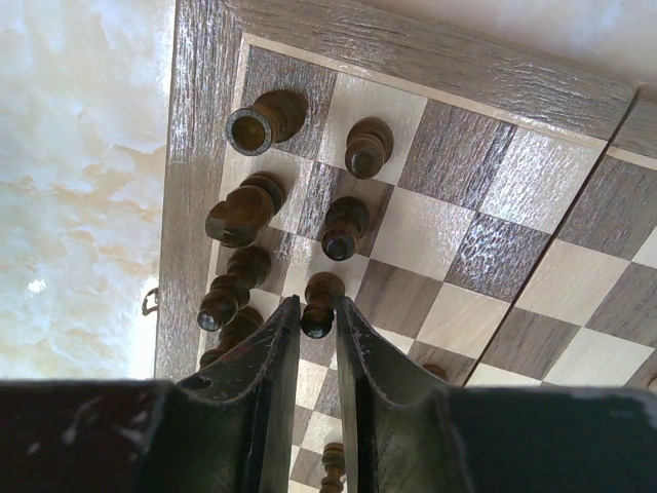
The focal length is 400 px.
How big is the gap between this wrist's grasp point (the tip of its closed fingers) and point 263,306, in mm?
38

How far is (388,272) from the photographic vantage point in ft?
0.52

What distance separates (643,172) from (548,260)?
0.129ft

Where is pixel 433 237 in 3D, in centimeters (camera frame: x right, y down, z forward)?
(3.9, -0.4, 14.8)

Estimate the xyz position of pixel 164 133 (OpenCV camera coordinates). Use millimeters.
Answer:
(-71, -51, 174)

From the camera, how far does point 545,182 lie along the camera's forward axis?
0.435ft

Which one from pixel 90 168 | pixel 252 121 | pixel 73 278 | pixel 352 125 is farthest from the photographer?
pixel 73 278

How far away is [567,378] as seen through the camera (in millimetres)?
167

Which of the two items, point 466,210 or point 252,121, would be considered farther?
point 466,210

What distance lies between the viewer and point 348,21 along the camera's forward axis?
12.1 centimetres

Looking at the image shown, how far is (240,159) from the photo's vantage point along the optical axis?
148mm

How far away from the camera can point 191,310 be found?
0.18 m

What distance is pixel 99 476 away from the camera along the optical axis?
2.9 cm

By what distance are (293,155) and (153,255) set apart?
0.10m

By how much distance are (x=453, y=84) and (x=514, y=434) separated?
0.12 meters

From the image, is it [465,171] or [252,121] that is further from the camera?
[465,171]

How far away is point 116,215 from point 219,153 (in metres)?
0.08

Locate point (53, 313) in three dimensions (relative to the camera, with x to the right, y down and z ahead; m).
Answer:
(-0.164, 0.038, 0.237)

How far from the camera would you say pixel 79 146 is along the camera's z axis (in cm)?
18.4

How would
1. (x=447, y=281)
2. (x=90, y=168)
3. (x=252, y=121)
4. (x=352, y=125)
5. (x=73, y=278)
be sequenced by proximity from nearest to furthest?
(x=252, y=121) → (x=352, y=125) → (x=447, y=281) → (x=90, y=168) → (x=73, y=278)

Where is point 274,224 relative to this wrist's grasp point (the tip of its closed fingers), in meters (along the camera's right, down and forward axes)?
(-0.017, -0.030, 0.009)

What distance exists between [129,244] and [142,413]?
19.4cm

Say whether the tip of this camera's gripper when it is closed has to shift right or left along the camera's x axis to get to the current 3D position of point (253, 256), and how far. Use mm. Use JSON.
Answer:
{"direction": "left", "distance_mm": 26}

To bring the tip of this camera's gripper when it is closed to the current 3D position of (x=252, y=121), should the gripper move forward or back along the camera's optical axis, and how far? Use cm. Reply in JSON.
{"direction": "back", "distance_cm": 3.7}

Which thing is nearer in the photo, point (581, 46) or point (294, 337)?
point (294, 337)

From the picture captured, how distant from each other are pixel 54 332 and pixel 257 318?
155 mm

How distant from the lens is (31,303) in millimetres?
237
